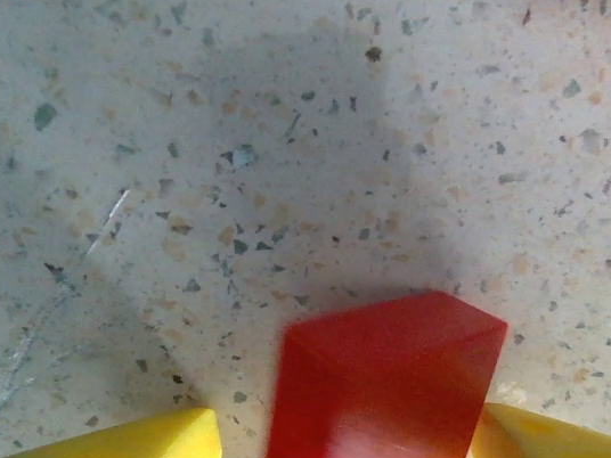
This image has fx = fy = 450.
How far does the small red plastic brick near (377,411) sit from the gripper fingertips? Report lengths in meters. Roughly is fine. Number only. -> 0.03
